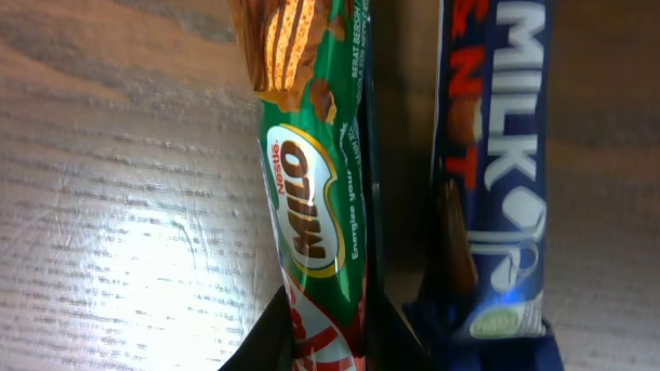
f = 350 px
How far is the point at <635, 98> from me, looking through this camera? ~9.3 centimetres
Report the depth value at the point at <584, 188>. ~9.6 centimetres
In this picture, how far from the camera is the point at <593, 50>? ~9.0 centimetres
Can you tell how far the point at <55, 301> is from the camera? ~9.7 centimetres
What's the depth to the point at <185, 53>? ~8.6 centimetres
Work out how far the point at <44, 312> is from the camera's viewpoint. ~9.7 centimetres
